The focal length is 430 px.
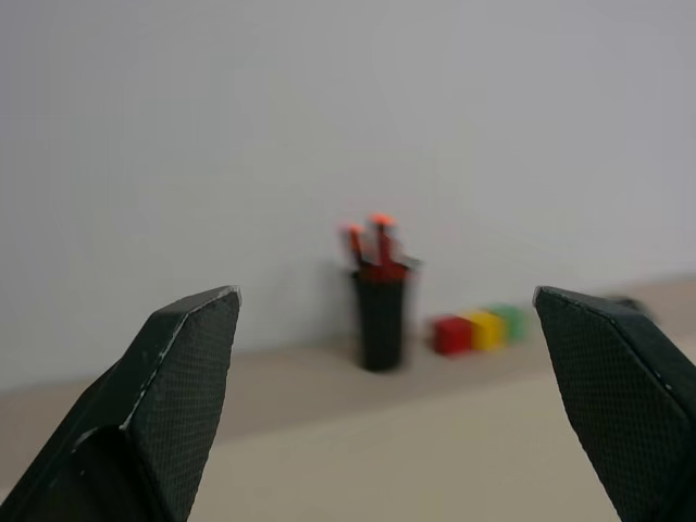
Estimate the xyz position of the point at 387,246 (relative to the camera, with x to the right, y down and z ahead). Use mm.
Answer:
(45, -18, 487)

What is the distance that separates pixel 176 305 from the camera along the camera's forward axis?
8.1 cm

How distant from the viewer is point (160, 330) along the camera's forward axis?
7.1 cm

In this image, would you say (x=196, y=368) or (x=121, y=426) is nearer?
(x=121, y=426)

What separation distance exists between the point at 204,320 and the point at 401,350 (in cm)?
44.9

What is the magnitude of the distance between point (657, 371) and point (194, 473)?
0.077m

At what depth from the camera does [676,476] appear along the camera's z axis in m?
0.060

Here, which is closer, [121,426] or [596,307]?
[121,426]

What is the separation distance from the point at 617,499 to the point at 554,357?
0.031 metres

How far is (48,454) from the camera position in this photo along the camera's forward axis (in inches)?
2.13

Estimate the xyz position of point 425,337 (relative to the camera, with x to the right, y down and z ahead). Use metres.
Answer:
(0.104, 0.102, 0.578)

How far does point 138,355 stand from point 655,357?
0.261 feet

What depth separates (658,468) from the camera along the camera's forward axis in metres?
0.062

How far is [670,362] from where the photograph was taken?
0.064m

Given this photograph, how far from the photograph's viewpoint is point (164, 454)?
0.211ft

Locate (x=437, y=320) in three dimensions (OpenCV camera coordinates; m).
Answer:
(0.116, 0.075, 0.556)

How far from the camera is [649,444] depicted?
0.064 meters

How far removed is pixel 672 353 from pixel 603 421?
0.060 feet

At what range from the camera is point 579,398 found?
0.278 feet
